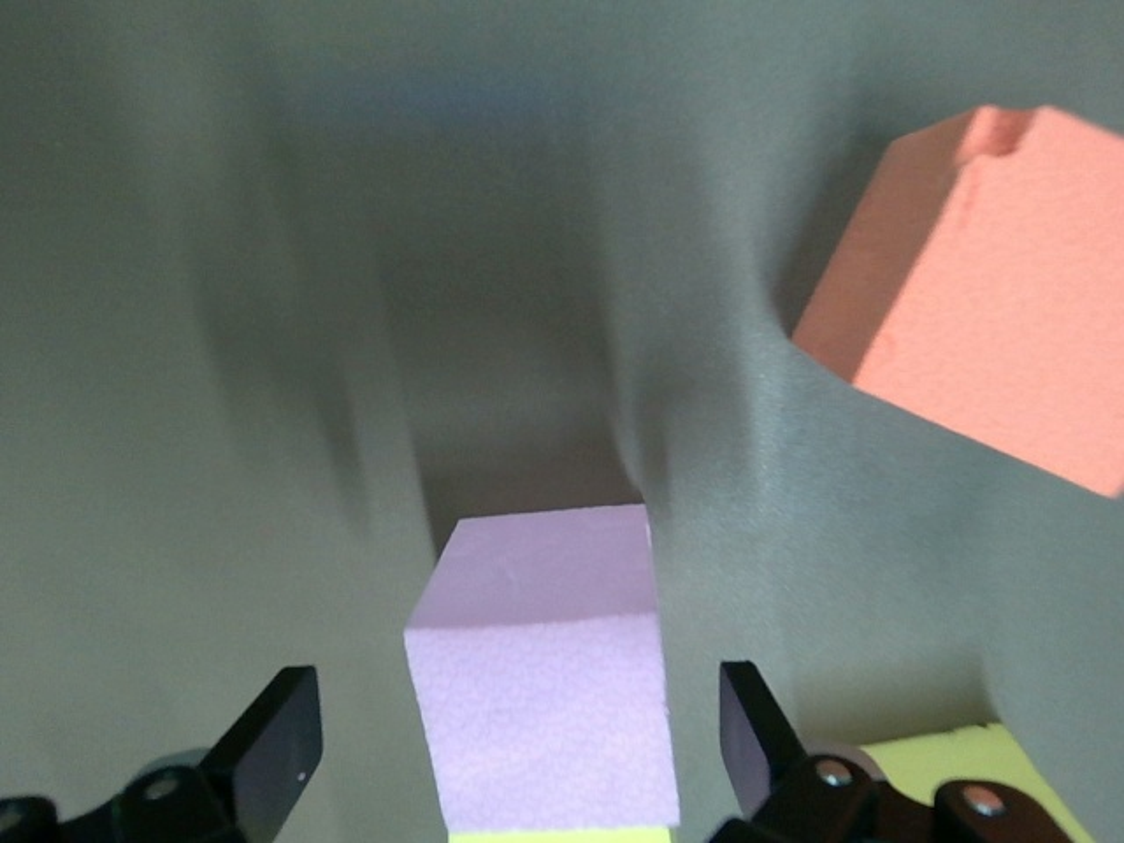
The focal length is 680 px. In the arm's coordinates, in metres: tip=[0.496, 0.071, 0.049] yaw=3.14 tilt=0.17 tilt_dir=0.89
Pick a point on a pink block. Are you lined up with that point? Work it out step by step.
Pink block: pixel (547, 685)
Spot straight below the gripper: (521, 671)
Gap right in the image ≈ 0.008 m
Gap up in the image ≈ 0.005 m (measured in the arm's xy plane; from this camera angle, the point appears below the landing spot)
Image right, in the arm's axes = (cos(yaw), sin(yaw)) = (cos(3.14), sin(3.14)) = (-1.000, 0.002)
Image up, in the arm's axes = (-sin(yaw), cos(yaw)) = (-0.002, -1.000)
Move = gap right * image right + gap up * image up = 0.008 * (-1.000, 0.002) + 0.005 * (-0.002, -1.000) = (-0.008, -0.005) m
Target = tip + move = (0.496, 0.071) + (-0.008, -0.005) = (0.488, 0.066) m
Length of the move = sqrt((-0.008)^2 + (-0.005)^2) = 0.009 m
Lined up (within 0.02 m)? 0.009 < 0.02, so yes
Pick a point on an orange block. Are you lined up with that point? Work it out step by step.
Orange block: pixel (982, 325)
Spot straight below the gripper: (521, 671)
Gap right in the image ≈ 0.093 m
Gap up in the image ≈ 0.084 m
Image right, in the arm's axes = (cos(yaw), sin(yaw)) = (cos(3.14), sin(3.14)) = (-1.000, 0.002)
Image up, in the arm's axes = (-sin(yaw), cos(yaw)) = (-0.002, -1.000)
Move = gap right * image right + gap up * image up = 0.093 * (-1.000, 0.002) + 0.084 * (-0.002, -1.000) = (-0.093, -0.084) m
Target = tip + move = (0.496, 0.071) + (-0.093, -0.084) = (0.403, -0.013) m
Length of the move = sqrt((-0.093)^2 + (-0.084)^2) = 0.125 m
Lined up (within 0.02 m)? 0.125 >= 0.02, so no
